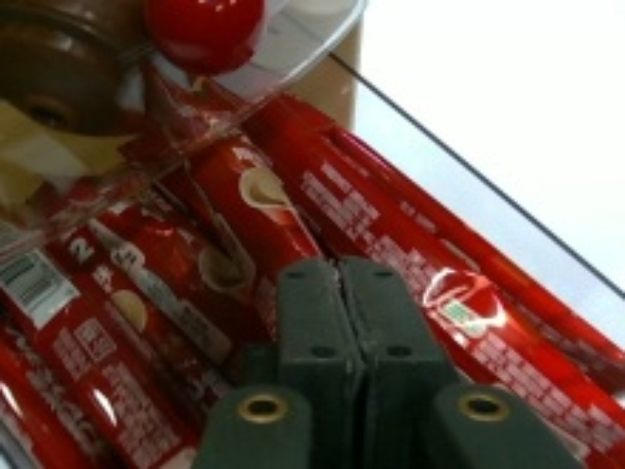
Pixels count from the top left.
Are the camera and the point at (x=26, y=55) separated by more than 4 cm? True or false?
True.
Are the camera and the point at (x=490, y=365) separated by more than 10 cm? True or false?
True.
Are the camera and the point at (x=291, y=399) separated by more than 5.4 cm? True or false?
True.
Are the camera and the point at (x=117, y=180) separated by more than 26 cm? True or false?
False.
